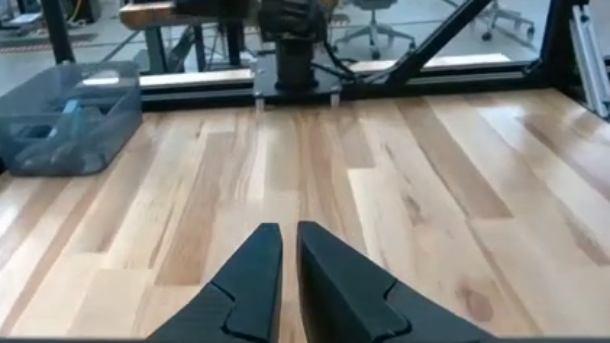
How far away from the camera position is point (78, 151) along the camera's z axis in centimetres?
51.0

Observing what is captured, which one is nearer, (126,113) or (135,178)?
(135,178)

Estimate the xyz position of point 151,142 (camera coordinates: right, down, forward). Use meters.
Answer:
(-0.201, -0.038, 0.593)

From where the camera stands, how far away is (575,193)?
0.464 meters

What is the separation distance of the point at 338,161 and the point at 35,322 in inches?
13.23

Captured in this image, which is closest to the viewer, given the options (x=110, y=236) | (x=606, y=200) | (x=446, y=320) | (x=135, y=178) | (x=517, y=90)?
(x=446, y=320)

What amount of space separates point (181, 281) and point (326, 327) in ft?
1.005

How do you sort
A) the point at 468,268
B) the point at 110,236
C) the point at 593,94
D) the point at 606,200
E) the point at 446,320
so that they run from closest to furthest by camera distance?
the point at 446,320 < the point at 468,268 < the point at 110,236 < the point at 606,200 < the point at 593,94

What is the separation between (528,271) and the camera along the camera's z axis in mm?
371

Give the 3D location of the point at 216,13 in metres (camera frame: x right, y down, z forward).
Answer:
(-0.078, -0.138, 0.401)

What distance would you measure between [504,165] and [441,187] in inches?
3.31

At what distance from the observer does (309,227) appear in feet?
0.337

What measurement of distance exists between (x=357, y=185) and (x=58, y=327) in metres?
0.298

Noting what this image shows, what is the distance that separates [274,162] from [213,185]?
7.9 centimetres

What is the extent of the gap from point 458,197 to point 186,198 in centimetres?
26.5

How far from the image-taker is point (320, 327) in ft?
0.278

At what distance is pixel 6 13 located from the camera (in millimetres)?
5358

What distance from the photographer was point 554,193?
0.465 meters

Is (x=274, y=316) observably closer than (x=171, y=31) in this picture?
Yes

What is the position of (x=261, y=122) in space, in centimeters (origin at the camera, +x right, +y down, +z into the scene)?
(-6.1, -6.7, 63.7)

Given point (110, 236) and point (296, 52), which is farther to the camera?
point (296, 52)

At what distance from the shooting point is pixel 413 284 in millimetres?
360

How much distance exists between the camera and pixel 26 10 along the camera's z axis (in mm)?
5391
